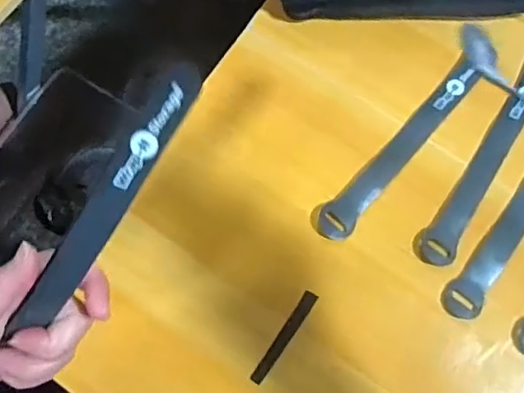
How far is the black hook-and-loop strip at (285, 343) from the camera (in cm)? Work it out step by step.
Endpoints: (314, 293), (253, 384)
Real size ≈ 7.4 cm
Size in pixels = √((314 - 253)² + (384 - 293)²) = 110 px
Focal length ≈ 580 px
Depth = focal length × real size / size in pixels = 580 × 7.4 / 110 = 39.0 cm
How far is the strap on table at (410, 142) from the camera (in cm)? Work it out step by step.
Endpoints: (488, 39), (325, 239)
Real size ≈ 19.2 cm
Size in pixels = √((488 - 325)² + (239 - 39)²) = 258 px
Depth = focal length × real size / size in pixels = 580 × 19.2 / 258 = 43.2 cm
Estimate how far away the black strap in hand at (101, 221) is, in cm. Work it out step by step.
Endpoints: (179, 65), (5, 345)
Real size ≈ 16.6 cm
Size in pixels = √((179 - 5)² + (345 - 65)²) = 330 px
Depth = focal length × real size / size in pixels = 580 × 16.6 / 330 = 29.2 cm
